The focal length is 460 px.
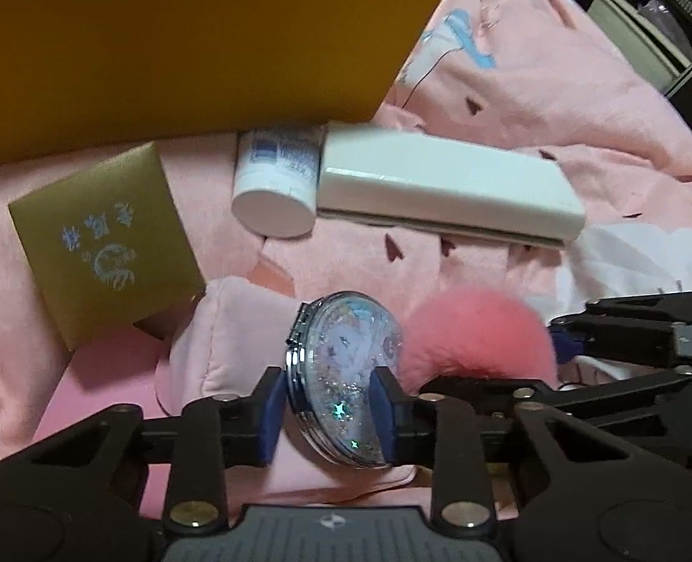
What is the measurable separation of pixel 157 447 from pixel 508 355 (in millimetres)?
132

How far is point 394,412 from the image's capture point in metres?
0.11

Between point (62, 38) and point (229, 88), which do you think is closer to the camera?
point (62, 38)

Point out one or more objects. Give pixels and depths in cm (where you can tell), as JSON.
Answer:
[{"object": "box", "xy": [131, 35], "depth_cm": 15.8}, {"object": "mirror", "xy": [345, 382]}]

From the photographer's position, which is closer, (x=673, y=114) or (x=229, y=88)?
(x=229, y=88)

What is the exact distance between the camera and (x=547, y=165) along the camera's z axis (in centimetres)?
27.3

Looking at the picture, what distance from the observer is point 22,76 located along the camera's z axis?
0.464ft

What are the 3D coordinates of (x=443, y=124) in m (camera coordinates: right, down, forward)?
(0.076, -0.120, 0.337)

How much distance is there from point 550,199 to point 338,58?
14.4 cm

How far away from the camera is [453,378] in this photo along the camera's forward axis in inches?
6.76

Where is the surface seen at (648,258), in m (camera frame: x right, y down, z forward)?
(0.173, -0.012, 0.223)

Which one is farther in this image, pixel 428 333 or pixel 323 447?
pixel 428 333

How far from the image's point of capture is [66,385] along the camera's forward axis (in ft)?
0.53

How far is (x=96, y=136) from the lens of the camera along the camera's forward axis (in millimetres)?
190

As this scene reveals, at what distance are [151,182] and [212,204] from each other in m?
0.07

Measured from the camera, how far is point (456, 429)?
90mm

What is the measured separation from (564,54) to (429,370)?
331mm

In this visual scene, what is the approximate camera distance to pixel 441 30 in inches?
13.64
